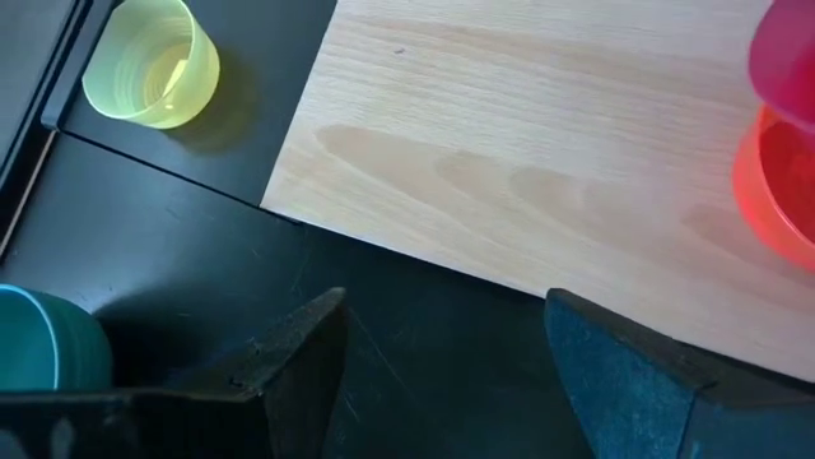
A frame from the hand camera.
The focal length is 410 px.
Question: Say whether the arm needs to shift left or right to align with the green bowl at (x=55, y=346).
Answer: left

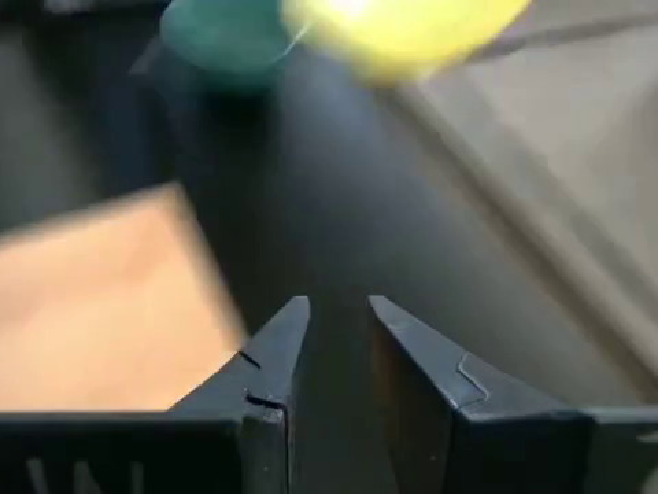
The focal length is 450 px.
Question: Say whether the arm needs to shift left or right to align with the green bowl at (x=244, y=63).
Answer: left

